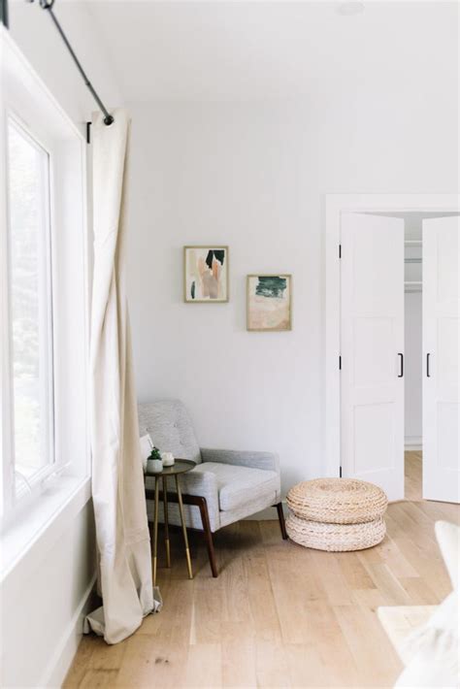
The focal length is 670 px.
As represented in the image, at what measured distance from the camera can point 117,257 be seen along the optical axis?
9.68 feet

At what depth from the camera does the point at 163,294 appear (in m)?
4.49

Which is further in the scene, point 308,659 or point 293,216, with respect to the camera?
point 293,216

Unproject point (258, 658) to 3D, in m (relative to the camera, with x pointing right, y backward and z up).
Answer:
(0.11, -2.62, -1.22)

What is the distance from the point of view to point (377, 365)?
4.71m

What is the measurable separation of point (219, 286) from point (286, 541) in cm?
167

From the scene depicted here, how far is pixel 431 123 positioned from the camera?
4539mm

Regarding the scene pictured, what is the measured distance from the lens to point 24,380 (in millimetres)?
2482

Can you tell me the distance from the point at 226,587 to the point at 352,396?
1745 millimetres

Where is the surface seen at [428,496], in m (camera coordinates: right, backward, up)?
(1.43, -4.88, -1.10)

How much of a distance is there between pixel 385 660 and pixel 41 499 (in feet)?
4.74

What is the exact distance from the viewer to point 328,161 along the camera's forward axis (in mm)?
4508

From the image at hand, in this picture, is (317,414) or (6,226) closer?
(6,226)

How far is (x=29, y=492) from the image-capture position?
7.90ft

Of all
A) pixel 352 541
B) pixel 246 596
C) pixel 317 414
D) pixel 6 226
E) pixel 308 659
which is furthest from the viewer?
pixel 317 414

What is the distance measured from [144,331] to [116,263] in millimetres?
1560

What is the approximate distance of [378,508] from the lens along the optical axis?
3916mm

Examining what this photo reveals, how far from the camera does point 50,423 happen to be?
2844mm

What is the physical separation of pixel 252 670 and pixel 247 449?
207 cm

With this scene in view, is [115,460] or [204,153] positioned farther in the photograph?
[204,153]

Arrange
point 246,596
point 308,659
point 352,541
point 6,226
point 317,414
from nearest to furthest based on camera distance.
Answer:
point 6,226 → point 308,659 → point 246,596 → point 352,541 → point 317,414

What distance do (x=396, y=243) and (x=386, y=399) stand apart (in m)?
1.10

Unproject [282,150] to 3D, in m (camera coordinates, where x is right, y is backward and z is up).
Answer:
(0.35, -4.50, 1.29)
